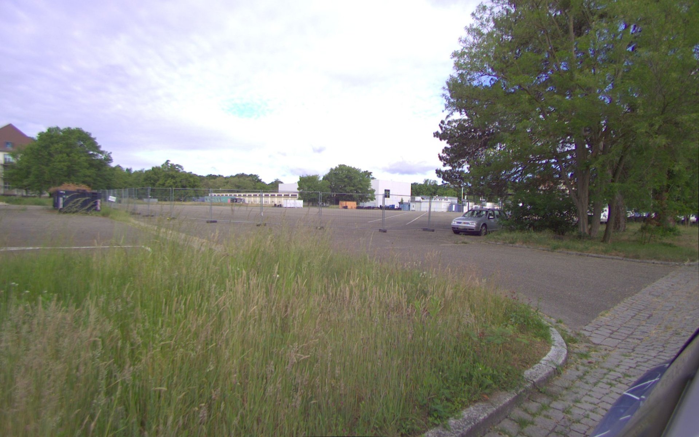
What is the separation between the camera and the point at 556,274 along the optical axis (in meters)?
8.26

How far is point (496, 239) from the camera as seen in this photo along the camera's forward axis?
1611cm

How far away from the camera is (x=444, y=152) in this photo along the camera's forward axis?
2421 cm

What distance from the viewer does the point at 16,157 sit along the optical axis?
7135cm

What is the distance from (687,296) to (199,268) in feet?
28.0

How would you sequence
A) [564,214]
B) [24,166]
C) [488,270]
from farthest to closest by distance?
[24,166], [564,214], [488,270]

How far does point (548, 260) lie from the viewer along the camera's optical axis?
415 inches

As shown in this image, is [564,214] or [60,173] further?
[60,173]

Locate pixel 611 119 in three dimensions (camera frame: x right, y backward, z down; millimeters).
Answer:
(8755, -11887, -3007)

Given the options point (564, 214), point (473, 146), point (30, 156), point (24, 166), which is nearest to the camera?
point (564, 214)

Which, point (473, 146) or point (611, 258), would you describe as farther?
point (473, 146)

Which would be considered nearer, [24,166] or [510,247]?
[510,247]

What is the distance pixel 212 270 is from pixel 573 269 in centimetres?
857

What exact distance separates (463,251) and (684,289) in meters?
5.38

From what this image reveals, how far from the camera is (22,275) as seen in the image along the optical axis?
4.01 m

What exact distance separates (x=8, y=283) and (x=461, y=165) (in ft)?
76.4

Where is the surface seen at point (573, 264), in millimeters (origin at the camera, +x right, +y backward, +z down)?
(6458, -10180, 1349)

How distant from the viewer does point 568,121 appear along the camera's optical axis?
1284 cm

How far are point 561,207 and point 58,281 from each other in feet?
57.9

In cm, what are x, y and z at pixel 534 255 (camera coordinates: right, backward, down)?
(604, -1153, 127)

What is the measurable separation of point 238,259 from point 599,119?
16156mm

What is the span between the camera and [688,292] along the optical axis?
284 inches

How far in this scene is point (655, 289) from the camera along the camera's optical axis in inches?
291
